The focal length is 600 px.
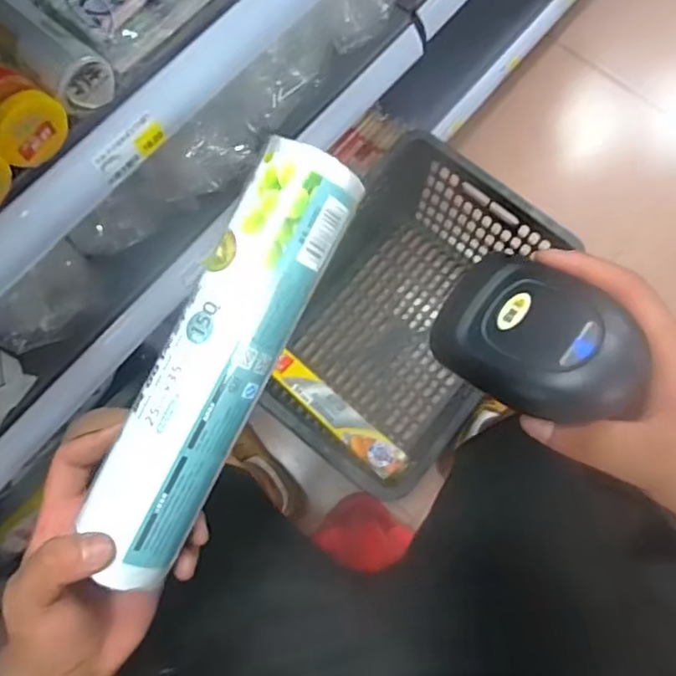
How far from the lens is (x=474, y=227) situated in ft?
3.471

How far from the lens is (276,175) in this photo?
32.4 centimetres

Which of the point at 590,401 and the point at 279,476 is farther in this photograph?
the point at 279,476

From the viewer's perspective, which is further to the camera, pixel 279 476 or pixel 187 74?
pixel 279 476

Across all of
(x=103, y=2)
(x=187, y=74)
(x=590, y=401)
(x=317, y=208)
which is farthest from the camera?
(x=187, y=74)

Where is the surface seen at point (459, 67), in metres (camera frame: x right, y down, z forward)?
(0.251, -0.558, 1.244)

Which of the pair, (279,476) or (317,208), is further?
(279,476)

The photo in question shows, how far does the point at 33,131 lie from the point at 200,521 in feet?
0.948

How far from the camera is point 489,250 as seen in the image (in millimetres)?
1073

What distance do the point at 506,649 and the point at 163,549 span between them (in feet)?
1.022

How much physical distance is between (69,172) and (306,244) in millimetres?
236

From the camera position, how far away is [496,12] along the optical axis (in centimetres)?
119.1

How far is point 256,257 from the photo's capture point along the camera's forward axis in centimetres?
32.4

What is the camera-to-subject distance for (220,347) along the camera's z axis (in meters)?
0.323

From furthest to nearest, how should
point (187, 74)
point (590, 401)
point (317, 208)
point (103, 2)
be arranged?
point (187, 74) → point (103, 2) → point (317, 208) → point (590, 401)

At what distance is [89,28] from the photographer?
1.414ft

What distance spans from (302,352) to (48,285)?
56.1cm

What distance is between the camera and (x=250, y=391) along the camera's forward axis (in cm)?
33.4

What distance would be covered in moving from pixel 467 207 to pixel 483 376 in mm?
783

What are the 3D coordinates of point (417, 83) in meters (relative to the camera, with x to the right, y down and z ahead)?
(0.164, -0.530, 1.255)

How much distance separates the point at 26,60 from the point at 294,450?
0.848m

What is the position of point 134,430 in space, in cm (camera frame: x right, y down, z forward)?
(-11.1, 5.0, 32.9)

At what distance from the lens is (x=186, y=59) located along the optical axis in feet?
1.554
